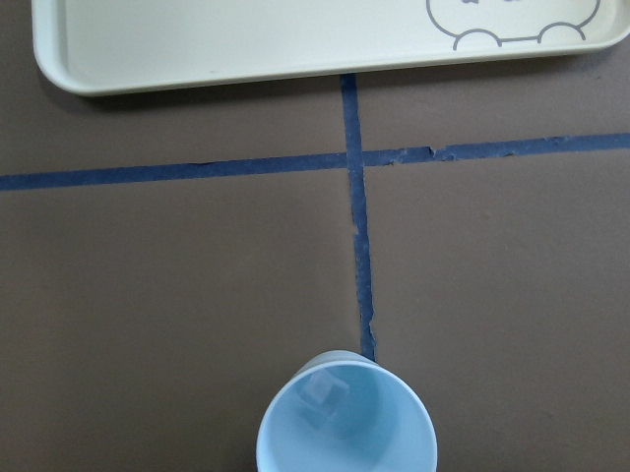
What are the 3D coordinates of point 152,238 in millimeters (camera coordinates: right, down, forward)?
(-102, 2, 283)

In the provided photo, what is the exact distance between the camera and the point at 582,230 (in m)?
0.283

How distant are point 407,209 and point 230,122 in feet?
0.407

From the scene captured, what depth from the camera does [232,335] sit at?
0.915ft

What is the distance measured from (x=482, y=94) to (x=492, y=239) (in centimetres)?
9.2

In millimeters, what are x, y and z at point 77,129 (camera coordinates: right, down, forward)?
(-152, -67, 288)

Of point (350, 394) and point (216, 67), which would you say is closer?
point (350, 394)

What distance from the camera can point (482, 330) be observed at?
0.913 feet

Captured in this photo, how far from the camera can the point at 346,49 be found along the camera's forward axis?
290 mm

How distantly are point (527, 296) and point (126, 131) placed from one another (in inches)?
10.65

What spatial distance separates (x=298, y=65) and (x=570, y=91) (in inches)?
6.84

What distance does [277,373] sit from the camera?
0.908 ft

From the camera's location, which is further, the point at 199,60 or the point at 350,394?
the point at 199,60

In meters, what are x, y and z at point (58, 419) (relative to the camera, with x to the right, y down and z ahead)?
(-0.156, 0.112, 0.275)

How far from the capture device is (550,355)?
0.909 ft

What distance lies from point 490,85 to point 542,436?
0.718 ft

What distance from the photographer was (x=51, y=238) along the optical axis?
0.284m

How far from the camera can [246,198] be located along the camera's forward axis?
28.5cm

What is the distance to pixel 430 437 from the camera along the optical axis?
19.5 centimetres

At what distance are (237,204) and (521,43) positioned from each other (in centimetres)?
20.8
